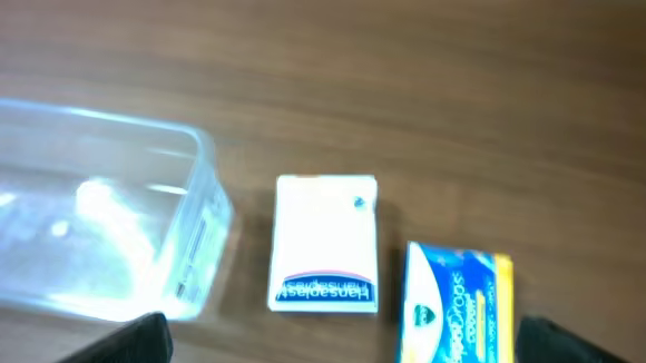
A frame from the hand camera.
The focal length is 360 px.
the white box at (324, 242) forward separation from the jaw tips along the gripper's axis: 17 cm
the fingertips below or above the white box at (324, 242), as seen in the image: Below
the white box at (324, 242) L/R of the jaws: Left
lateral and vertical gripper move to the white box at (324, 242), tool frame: 2 cm to the left; 7 cm down
